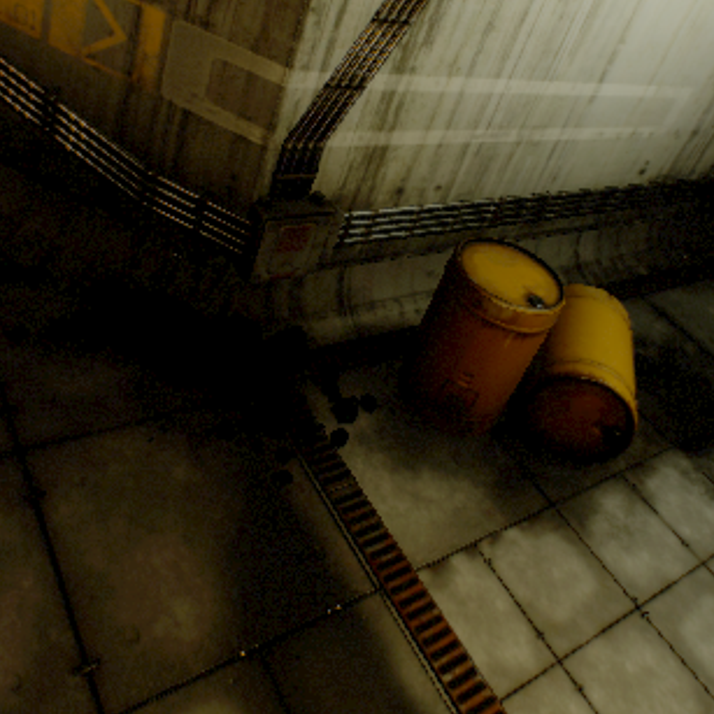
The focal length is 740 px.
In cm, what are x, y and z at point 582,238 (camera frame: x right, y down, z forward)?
(232, -126, 756)

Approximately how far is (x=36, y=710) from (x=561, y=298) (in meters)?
3.55

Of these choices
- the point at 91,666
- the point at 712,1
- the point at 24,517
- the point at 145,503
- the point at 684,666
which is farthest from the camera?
the point at 712,1

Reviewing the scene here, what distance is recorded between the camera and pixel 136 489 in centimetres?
437

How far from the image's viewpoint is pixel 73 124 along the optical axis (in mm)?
4857

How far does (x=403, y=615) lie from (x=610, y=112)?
4.44 m

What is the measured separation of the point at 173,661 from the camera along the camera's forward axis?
3.82m

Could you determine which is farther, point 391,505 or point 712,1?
point 712,1

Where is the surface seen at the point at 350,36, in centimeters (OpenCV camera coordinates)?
(-4, -193, 419)

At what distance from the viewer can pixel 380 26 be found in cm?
422

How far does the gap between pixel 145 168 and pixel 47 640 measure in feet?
9.09

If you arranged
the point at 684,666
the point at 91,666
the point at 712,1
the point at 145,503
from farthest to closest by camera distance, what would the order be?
the point at 712,1, the point at 684,666, the point at 145,503, the point at 91,666

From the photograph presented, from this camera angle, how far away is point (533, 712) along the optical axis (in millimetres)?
4220

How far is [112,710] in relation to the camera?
3605 millimetres

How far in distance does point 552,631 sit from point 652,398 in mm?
2640

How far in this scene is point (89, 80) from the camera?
4.69m

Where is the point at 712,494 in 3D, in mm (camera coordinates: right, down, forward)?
(2655, 958, 5856)

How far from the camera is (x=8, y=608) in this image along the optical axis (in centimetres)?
374

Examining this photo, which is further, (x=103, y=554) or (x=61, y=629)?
(x=103, y=554)

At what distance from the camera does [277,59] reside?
4.13 metres

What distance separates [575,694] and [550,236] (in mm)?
4145

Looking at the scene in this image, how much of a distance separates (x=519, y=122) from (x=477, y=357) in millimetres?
2043
